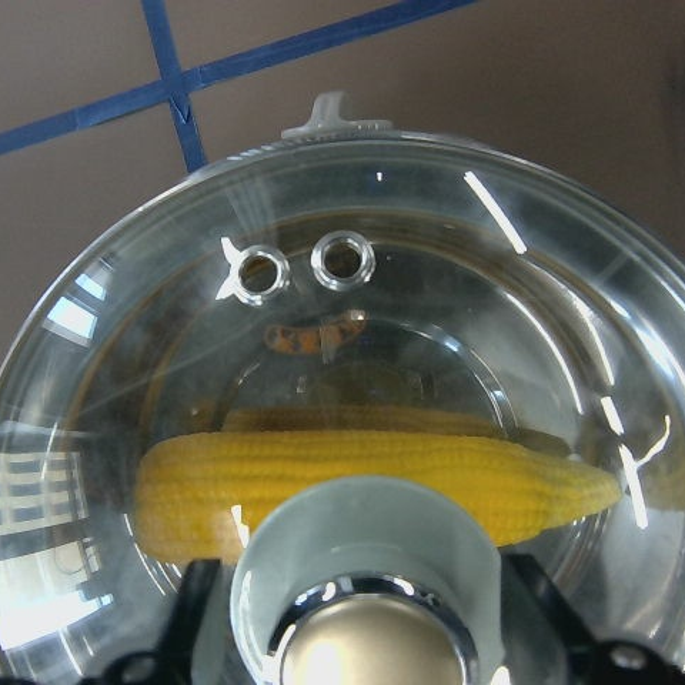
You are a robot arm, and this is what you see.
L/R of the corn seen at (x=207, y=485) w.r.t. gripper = left
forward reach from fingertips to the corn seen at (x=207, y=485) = 57 millimetres
